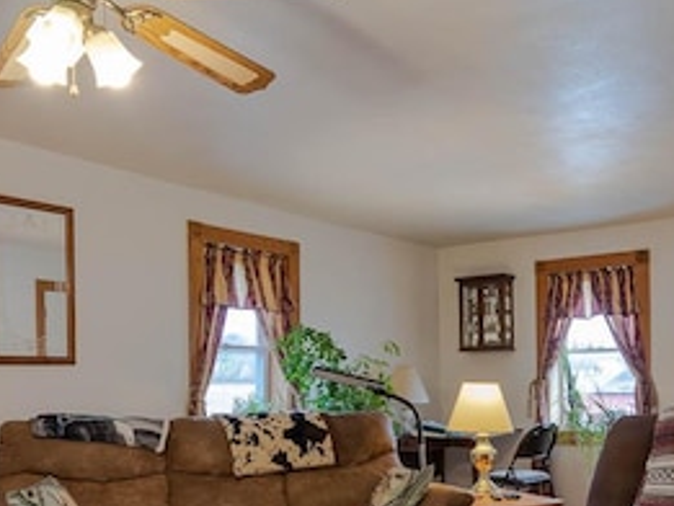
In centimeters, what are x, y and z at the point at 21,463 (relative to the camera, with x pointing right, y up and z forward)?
(-146, -100, 377)

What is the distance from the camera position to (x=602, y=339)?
6124 mm

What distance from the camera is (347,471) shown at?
164 inches

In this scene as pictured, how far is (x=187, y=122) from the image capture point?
386 cm

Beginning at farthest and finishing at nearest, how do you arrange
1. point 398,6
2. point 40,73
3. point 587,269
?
point 587,269, point 398,6, point 40,73

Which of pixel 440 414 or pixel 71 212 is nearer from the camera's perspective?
pixel 71 212

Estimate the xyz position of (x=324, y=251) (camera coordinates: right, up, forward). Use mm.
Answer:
(-72, -16, 5966)

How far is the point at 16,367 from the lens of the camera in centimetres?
410

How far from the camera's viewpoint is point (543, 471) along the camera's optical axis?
19.1 feet

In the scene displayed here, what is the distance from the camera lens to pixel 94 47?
6.87ft

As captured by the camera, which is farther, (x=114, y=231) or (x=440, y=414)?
(x=440, y=414)

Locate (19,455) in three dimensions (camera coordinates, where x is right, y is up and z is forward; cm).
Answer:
(-147, -97, 378)

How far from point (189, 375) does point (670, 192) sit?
3.29 meters

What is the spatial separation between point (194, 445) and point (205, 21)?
2.13 metres

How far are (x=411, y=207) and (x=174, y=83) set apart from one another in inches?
97.2

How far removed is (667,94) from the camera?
330cm

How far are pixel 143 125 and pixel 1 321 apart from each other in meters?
1.20

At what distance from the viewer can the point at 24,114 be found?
3.85m

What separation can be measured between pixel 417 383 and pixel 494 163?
207 centimetres

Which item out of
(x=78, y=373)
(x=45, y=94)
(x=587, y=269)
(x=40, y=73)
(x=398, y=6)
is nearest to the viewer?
(x=40, y=73)

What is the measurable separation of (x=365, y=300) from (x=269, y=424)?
2242mm

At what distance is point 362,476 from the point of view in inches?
162

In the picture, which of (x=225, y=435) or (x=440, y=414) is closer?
(x=225, y=435)
